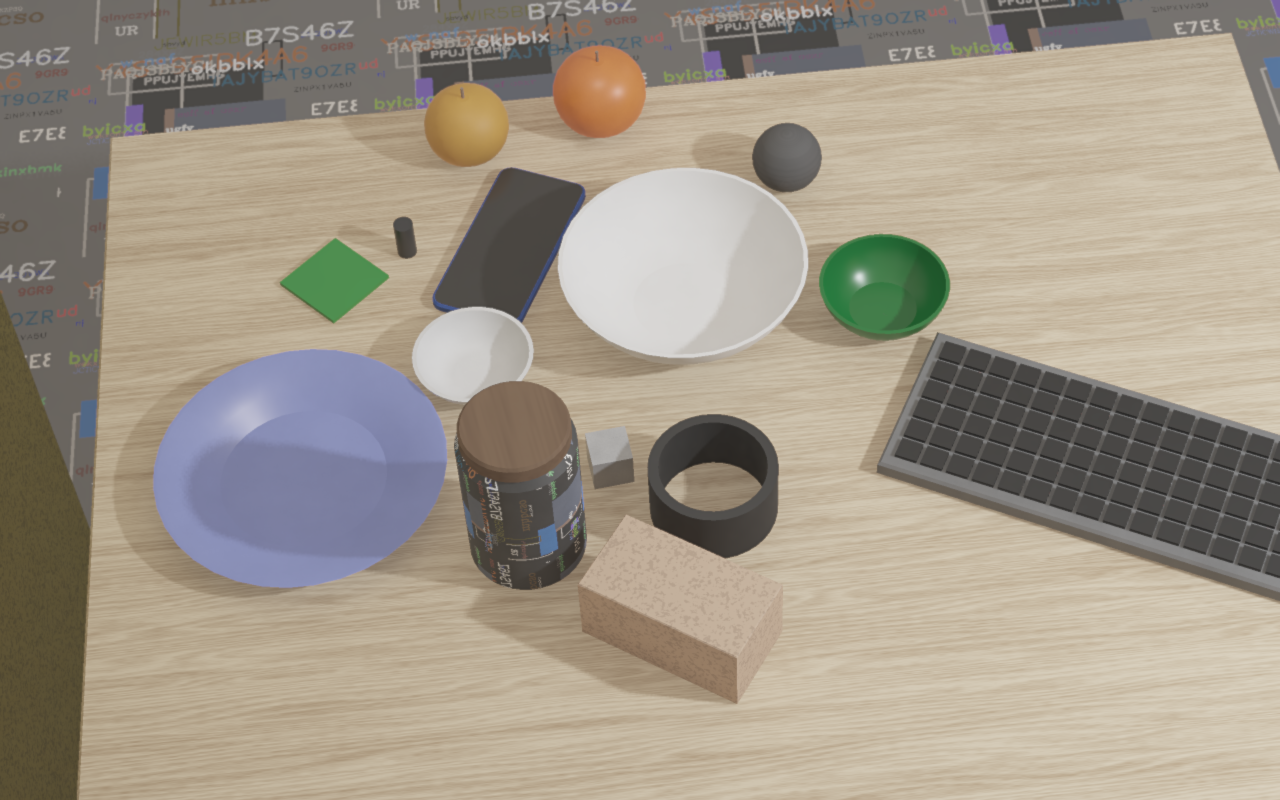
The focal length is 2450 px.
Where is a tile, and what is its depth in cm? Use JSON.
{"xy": [334, 280], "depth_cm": 187.0}
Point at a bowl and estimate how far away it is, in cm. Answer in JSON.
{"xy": [471, 352], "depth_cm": 182.2}
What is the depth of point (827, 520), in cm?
172.3
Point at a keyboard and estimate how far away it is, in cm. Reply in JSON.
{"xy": [1093, 462], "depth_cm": 172.8}
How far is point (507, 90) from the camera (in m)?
2.89
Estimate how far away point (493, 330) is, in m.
1.82
